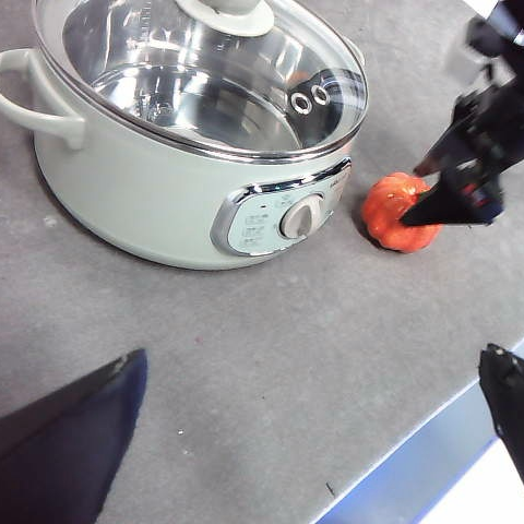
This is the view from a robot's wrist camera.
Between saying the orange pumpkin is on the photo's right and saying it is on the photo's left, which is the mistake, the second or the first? the second
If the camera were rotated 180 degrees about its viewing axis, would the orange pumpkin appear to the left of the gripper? yes
